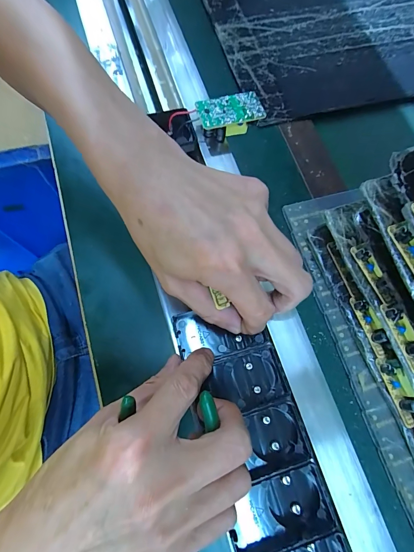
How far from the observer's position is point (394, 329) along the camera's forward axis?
264 mm

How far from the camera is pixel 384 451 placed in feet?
0.876

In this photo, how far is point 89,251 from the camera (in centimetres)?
34.4

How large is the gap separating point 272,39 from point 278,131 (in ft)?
0.552

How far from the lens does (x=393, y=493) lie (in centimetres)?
26.1

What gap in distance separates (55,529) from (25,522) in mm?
19

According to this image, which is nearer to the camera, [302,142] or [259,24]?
[302,142]

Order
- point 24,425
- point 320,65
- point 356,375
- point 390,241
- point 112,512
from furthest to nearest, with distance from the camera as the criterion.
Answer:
point 320,65
point 24,425
point 356,375
point 390,241
point 112,512

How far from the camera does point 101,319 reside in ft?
1.027

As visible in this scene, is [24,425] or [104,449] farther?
[24,425]

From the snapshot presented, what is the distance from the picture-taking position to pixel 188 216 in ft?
0.570

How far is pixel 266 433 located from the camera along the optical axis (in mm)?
230

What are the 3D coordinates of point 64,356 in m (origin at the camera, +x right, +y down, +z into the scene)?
(-0.203, 0.116, 0.421)

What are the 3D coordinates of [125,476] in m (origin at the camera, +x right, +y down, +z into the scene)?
(-0.039, 0.096, 0.139)

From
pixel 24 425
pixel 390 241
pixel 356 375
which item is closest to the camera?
pixel 390 241

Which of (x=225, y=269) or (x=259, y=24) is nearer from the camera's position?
(x=225, y=269)

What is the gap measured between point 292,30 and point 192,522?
600 millimetres

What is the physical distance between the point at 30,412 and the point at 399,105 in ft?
2.133

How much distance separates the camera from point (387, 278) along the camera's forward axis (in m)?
0.255

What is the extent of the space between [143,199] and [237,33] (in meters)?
0.425

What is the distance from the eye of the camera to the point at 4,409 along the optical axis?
337 millimetres

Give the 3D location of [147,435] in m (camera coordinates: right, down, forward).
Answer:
(-0.031, 0.084, 0.152)

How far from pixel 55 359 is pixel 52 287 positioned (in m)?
0.117
